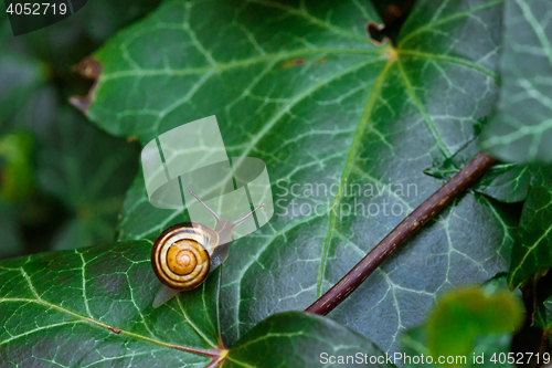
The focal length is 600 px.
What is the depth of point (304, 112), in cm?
19.6
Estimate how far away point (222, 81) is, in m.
0.206
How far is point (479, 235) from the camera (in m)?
0.174
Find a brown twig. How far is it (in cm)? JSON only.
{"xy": [402, 233], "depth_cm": 17.0}
